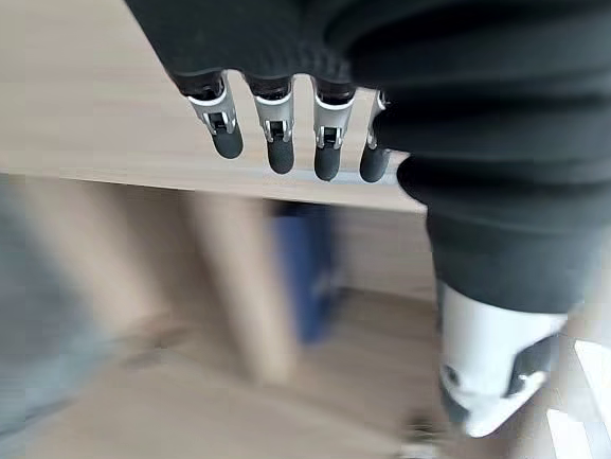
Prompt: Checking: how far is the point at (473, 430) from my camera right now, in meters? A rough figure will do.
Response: Roughly 0.08 meters.

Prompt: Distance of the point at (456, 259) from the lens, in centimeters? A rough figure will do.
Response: Close to 6 centimeters.

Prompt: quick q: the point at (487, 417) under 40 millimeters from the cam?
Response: no

